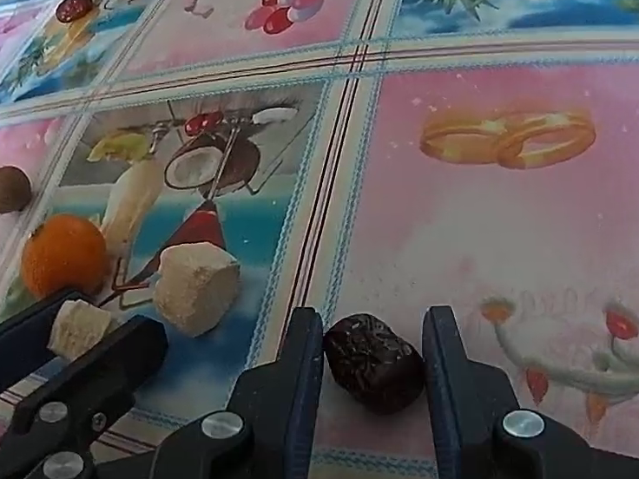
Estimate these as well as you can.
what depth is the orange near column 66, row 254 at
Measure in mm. Looks like 157 mm.
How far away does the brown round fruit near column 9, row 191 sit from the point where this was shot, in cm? 20.0 cm.
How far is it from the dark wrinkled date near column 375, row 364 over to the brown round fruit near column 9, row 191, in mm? Around 188 mm, point to point.
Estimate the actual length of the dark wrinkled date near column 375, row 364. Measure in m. My estimate is 0.026 m.
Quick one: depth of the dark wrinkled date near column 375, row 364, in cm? I'd say 11.4 cm.
